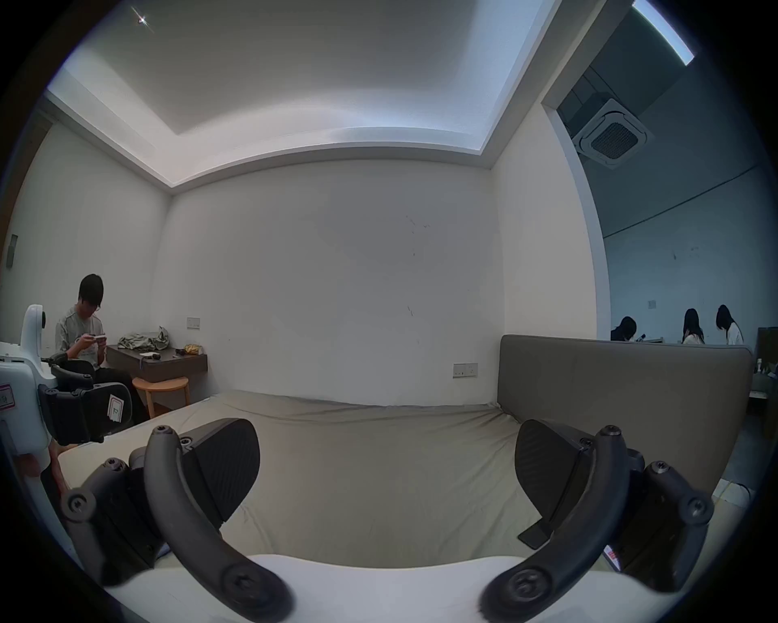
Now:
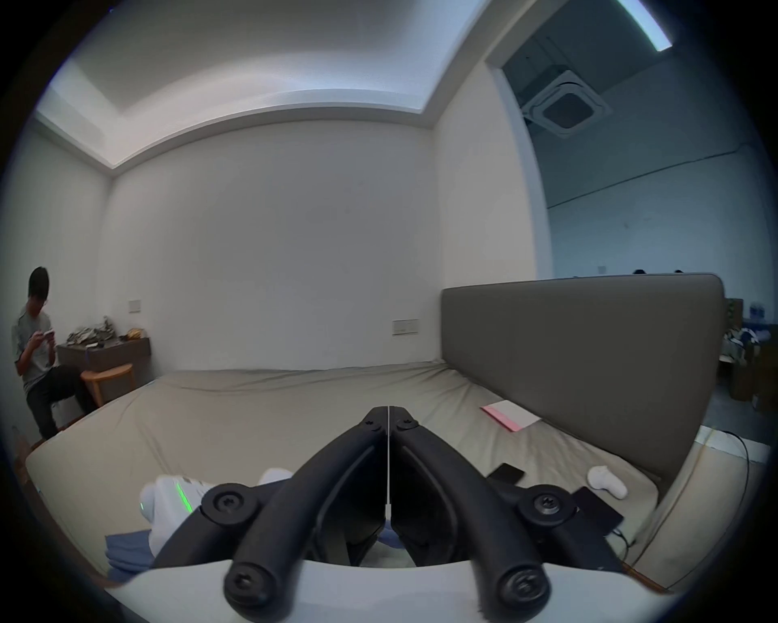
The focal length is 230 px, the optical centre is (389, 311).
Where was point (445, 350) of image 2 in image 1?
[500, 395]
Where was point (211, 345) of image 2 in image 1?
[271, 371]
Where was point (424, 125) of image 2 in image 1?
[483, 165]
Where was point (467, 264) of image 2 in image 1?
[529, 314]
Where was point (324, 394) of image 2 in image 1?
[385, 433]
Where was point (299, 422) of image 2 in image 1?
[363, 461]
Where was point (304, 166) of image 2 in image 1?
[371, 206]
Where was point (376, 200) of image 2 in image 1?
[441, 244]
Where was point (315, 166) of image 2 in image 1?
[381, 206]
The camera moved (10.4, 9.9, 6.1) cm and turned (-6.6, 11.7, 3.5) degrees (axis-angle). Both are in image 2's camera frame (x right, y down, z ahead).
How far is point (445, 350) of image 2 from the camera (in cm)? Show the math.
In image 1: (500, 395)
Lens distortion: too large to triangulate
Depth by eye: about 148.2 cm
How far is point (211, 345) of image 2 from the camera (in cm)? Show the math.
In image 1: (271, 371)
Lens distortion: too large to triangulate
Depth by eye: about 125.4 cm
